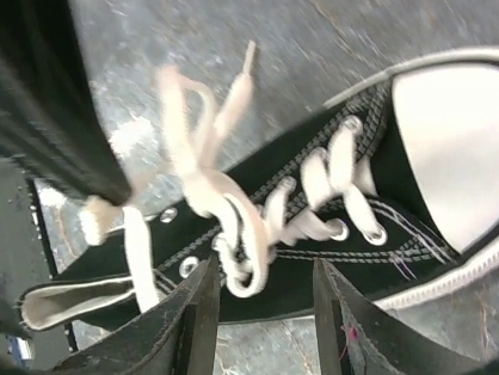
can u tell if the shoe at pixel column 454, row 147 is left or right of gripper right
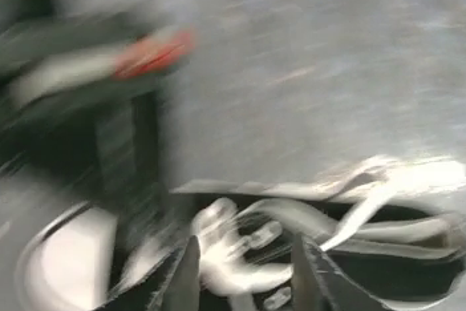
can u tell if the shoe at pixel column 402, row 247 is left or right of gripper right
